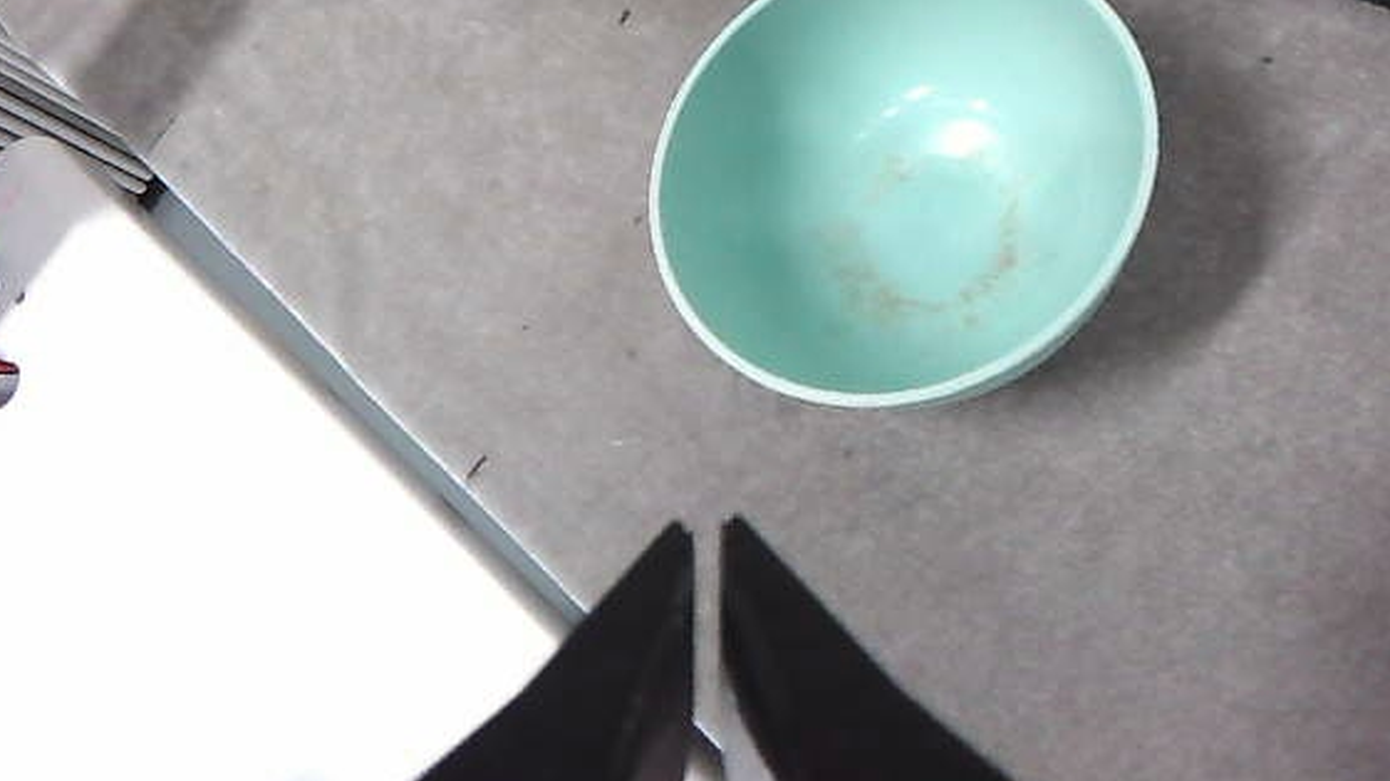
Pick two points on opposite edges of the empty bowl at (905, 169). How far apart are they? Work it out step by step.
True size ≈ 12.0 cm
Edges: (652, 172), (1155, 172)
Size in the image = 1155 − 652 = 503 px
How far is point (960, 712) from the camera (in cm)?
26.8
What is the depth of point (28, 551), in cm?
40.9
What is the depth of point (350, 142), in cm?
41.4
